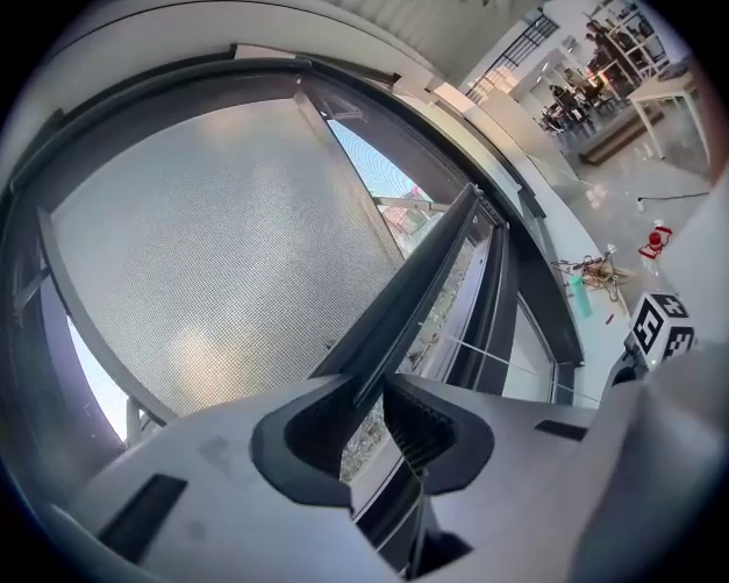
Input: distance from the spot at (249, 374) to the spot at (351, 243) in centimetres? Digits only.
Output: 45
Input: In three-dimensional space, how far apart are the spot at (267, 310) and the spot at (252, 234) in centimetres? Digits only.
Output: 18
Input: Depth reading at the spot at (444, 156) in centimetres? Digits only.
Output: 33
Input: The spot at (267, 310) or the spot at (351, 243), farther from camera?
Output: spot at (351, 243)
